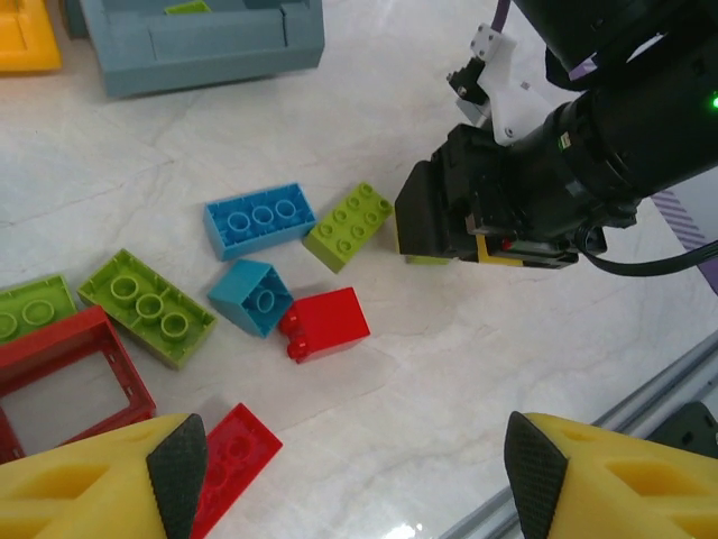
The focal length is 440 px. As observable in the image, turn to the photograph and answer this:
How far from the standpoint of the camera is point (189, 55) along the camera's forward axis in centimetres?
26.7

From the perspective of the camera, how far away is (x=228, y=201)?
26.7 centimetres

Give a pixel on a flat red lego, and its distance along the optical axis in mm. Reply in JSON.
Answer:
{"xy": [238, 449], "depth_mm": 217}

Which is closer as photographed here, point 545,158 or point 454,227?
point 545,158

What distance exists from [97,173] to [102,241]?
0.05 metres

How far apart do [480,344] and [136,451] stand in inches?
11.14

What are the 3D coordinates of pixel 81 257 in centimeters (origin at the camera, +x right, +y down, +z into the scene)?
(-15.3, -0.7, 24.6)

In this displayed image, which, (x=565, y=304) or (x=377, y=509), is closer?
(x=377, y=509)

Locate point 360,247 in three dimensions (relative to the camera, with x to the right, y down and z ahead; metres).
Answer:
(0.006, -0.017, 0.318)

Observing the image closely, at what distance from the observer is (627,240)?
44.0cm

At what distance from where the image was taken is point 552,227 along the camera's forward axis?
0.22 metres

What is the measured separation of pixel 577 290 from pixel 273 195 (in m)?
0.28

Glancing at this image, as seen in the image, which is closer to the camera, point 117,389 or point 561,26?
point 561,26

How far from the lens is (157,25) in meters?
0.25

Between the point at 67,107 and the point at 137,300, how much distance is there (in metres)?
0.15

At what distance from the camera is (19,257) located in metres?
0.23

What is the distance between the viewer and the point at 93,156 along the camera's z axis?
272mm

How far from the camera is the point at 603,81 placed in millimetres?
188
